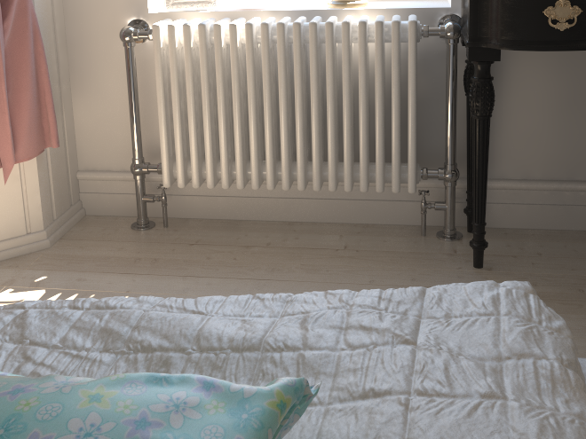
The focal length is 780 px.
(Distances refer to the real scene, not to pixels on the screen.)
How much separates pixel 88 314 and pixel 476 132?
4.61ft

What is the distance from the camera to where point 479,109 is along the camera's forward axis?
206 centimetres

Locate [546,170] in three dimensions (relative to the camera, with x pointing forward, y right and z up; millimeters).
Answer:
(2436, 779, 151)

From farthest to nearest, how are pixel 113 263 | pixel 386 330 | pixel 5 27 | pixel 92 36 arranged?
pixel 92 36 → pixel 113 263 → pixel 5 27 → pixel 386 330

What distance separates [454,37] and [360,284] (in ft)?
2.45

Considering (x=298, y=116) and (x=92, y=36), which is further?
(x=92, y=36)

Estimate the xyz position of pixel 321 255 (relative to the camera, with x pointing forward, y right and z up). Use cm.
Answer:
(235, 8, -10)

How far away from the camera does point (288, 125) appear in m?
2.34

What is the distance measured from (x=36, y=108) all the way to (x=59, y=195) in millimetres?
353

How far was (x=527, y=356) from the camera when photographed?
2.53ft

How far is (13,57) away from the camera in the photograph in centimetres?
221

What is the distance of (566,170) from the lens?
2426mm

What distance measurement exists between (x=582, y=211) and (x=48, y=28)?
1.75 metres

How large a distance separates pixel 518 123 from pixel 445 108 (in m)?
0.23

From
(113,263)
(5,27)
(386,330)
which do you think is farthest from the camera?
(113,263)

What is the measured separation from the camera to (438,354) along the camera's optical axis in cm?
77

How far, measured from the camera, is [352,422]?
2.32 feet

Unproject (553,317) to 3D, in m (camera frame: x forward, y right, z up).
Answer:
(0.87, 0.28, -0.10)

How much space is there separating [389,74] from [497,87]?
1.08ft

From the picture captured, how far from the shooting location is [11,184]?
7.68 feet

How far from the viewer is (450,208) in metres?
2.41

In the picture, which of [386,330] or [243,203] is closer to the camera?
[386,330]

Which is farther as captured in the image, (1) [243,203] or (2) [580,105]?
(1) [243,203]
